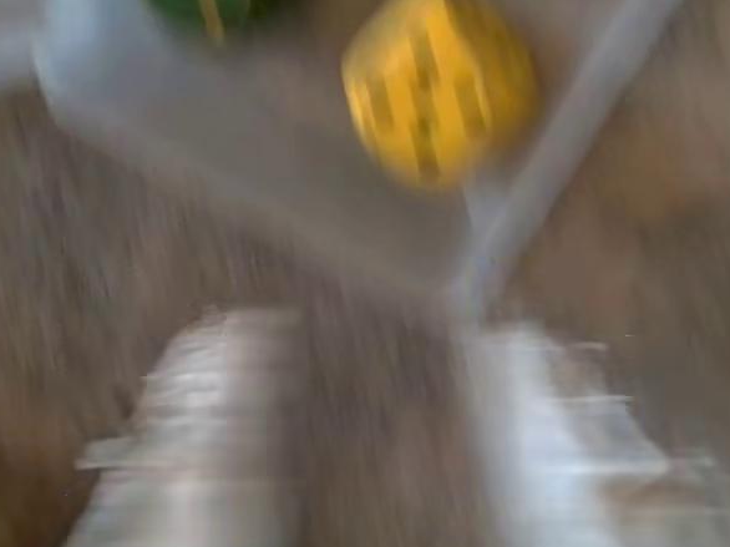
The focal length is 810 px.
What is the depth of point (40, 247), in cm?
47.4
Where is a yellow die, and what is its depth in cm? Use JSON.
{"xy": [441, 91], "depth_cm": 30.4}
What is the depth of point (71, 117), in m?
0.423
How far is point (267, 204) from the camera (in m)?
0.405
